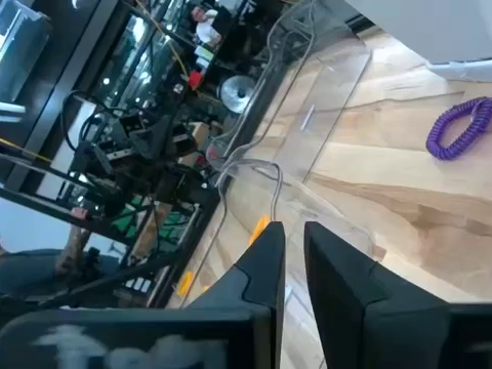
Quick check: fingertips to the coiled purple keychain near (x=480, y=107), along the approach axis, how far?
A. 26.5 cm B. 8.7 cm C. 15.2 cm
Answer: C
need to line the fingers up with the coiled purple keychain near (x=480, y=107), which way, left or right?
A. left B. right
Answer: B
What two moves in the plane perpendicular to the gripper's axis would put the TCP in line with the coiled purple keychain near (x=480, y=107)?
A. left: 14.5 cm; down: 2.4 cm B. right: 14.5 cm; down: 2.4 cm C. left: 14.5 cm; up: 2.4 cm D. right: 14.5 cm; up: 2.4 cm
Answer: D
